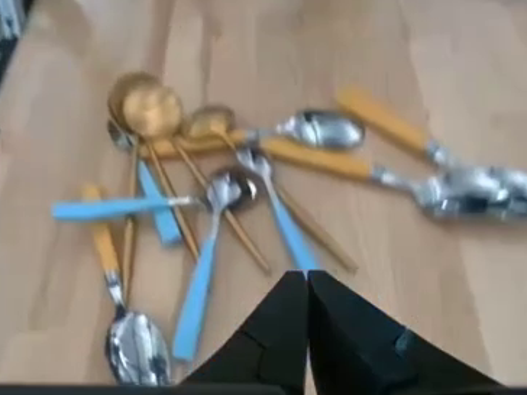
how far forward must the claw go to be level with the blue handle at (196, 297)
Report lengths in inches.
In the pointing direction, the distance still to close between the jaws and the blue handle at (196, 297) is 7 in.

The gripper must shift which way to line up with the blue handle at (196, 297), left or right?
Relative to the gripper, the blue handle at (196, 297) is on the left.

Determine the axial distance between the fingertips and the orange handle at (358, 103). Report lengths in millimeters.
Counting only the direction the gripper points, the orange handle at (358, 103) is ahead of the jaw tips by 302 mm.

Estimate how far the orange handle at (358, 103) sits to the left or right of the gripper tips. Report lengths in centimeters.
The lateral offset of the orange handle at (358, 103) from the gripper fingertips is 7 cm right.

